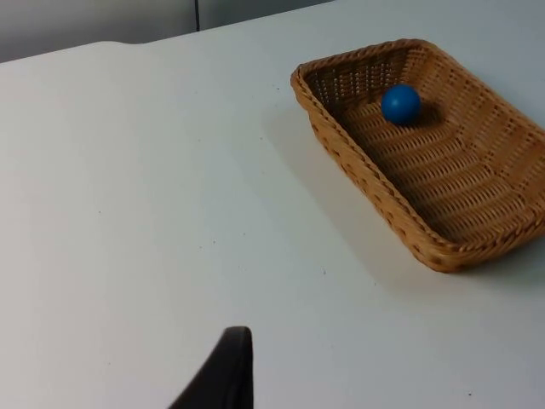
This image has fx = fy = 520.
Input: Could you tell me whether the ball would fit into a gap 0.8 in wide?
1: Yes
2: No
Output: 2
Input: Can you estimate how far the basket seen at (342, 147) is from the ball seen at (400, 102)?
1: 5 in
2: 4 in
3: 10 in
4: 7 in
Output: 1
